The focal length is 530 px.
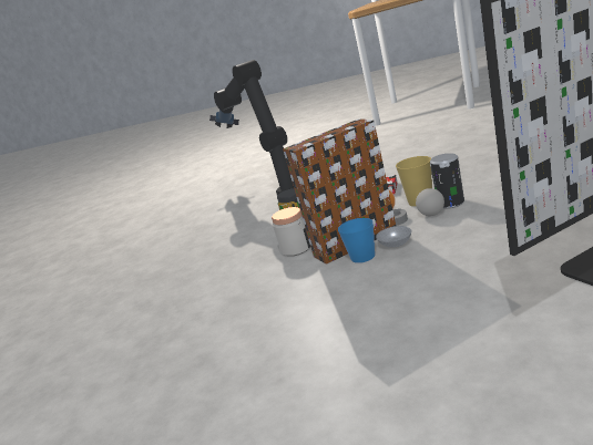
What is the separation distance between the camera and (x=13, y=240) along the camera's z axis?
2.141 metres

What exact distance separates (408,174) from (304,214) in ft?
1.007

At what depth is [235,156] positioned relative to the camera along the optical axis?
2.456 meters

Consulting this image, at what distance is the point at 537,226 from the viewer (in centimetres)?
76.4

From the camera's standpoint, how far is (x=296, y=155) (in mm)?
1115

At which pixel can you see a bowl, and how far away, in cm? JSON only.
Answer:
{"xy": [392, 235], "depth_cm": 123.5}

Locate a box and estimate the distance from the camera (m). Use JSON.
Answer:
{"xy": [339, 184], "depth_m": 1.178}

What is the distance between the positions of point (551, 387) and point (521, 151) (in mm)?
317

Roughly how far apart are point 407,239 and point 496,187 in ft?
1.100

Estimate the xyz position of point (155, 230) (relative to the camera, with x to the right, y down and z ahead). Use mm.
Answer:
(-466, 29, 1768)

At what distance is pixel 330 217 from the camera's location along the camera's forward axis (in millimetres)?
1186

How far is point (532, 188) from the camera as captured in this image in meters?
0.742

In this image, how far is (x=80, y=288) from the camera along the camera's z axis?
1476mm

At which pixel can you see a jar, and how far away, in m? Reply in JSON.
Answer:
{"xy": [290, 231], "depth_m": 1.266}

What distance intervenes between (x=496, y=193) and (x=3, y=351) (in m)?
1.238

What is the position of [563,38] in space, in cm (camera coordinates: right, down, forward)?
(34.5, -23.8, 70.3)

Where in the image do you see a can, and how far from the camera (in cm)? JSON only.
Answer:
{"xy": [448, 178], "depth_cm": 127.6}

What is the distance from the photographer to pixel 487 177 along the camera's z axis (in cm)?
142.7
